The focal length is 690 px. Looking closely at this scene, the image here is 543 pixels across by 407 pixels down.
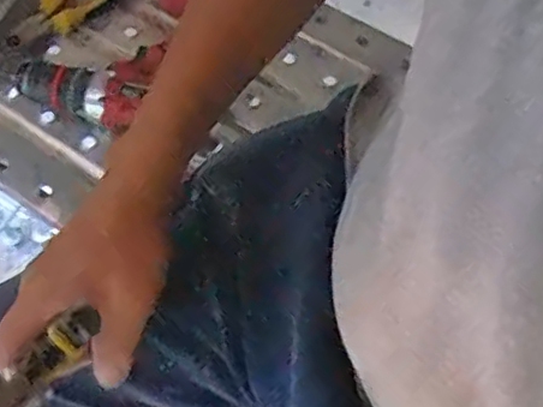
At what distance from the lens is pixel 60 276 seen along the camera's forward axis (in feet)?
1.297

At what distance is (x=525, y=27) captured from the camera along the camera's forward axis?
0.820 feet

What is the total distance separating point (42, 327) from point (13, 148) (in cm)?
30.0

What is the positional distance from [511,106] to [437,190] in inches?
2.40

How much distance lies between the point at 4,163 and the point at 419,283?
441 mm

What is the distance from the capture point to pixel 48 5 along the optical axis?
679 millimetres

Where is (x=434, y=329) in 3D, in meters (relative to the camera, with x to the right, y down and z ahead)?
(0.072, 0.057, 0.336)

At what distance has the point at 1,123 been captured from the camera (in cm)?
64.5

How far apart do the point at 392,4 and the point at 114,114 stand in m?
0.276

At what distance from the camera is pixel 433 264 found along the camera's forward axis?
0.329m

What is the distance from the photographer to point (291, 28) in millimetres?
464

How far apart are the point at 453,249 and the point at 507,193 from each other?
0.046 metres

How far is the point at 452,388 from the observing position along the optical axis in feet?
1.097

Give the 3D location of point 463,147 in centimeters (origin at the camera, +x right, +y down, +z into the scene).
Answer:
(7.5, -2.3, 29.3)

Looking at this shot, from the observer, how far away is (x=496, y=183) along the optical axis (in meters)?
0.280

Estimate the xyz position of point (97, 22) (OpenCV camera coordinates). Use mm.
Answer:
(-183, -192, 708)

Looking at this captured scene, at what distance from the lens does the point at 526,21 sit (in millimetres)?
249
